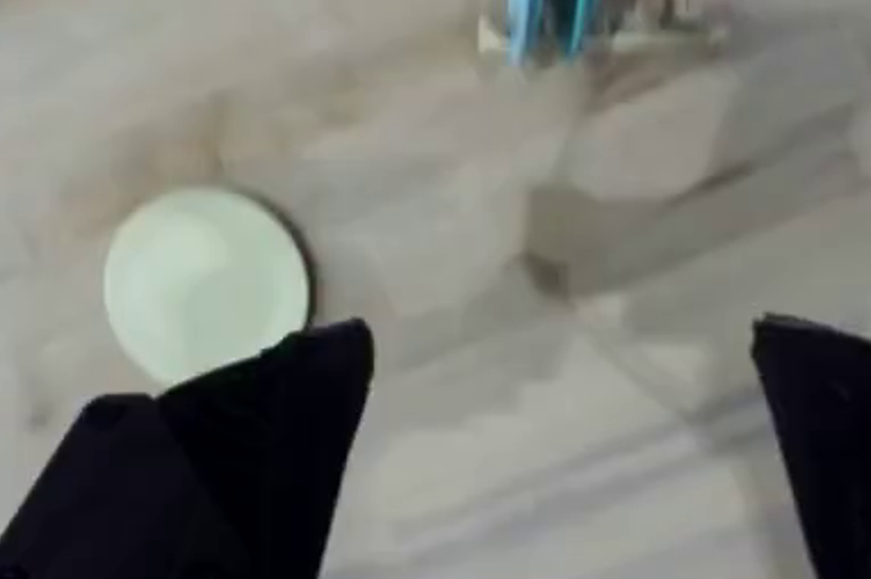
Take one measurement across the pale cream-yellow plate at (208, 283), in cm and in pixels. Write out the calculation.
True span: about 12.2 cm
Edges: (107, 313), (303, 238)
Apparent span = sqrt((303 - 107)^2 + (313 - 238)^2) = 210 px
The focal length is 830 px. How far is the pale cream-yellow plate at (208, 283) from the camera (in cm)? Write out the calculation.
Distance = focal length * true span / apparent span = 830 * 12.2 / 210 = 48.2 cm
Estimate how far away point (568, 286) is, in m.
0.450
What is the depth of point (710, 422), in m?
0.453
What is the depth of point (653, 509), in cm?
46.0
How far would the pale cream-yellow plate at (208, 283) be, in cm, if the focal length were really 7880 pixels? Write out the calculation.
Distance = focal length * true span / apparent span = 7880 * 12.2 / 210 = 457.8 cm
